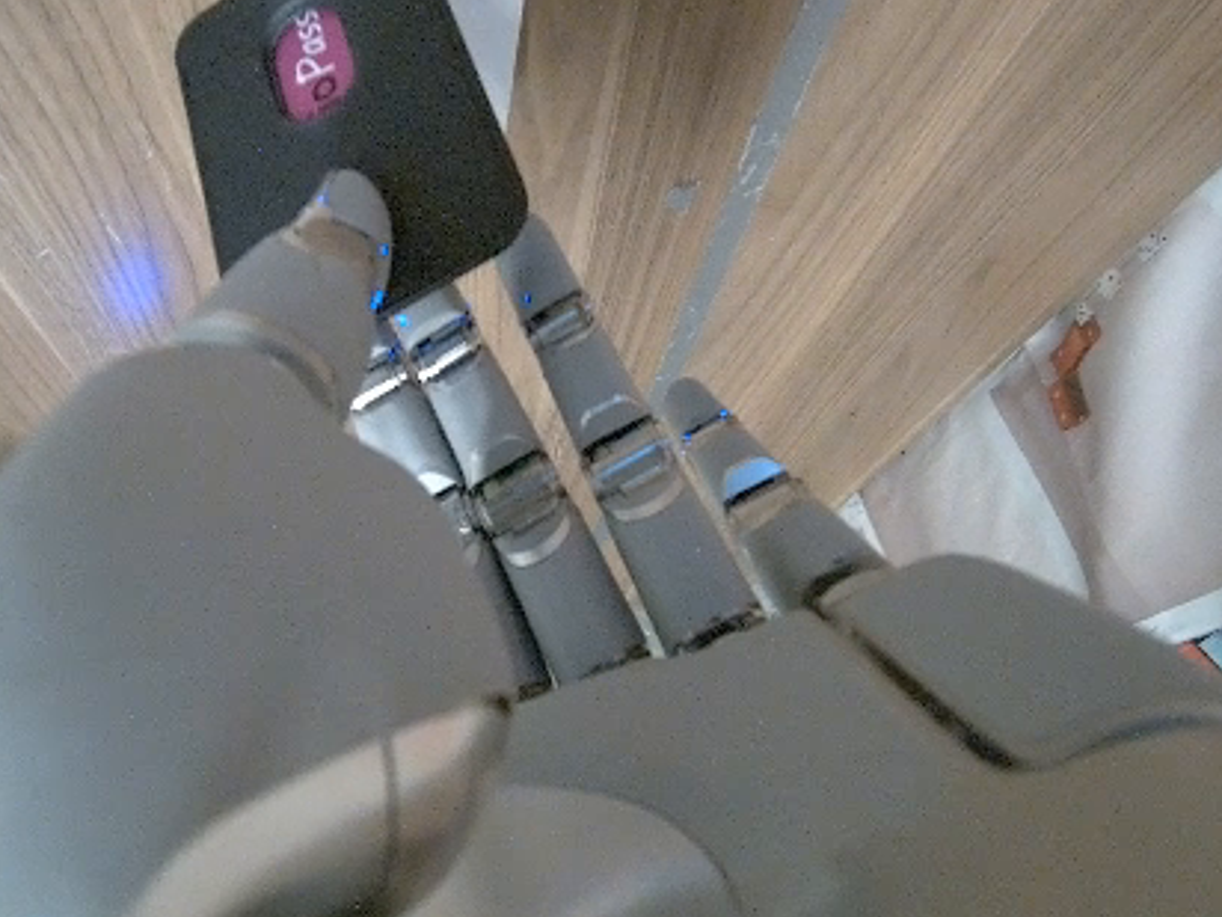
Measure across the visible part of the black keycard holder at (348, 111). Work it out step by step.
True size ≈ 6.1 cm
Edge pixels: (203, 188), (476, 73)
Size in pixels = √((476 - 203)² + (188 - 73)²) = 296 px
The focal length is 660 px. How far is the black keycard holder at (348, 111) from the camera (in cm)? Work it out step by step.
Depth = focal length × true size / size in pixels = 660 × 6.1 / 296 = 13.6 cm
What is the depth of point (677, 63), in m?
0.265
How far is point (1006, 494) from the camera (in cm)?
50.6
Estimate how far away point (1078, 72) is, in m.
0.290
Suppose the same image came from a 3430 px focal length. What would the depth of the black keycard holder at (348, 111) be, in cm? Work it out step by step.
Depth = focal length × true size / size in pixels = 3430 × 6.1 / 296 = 70.7 cm
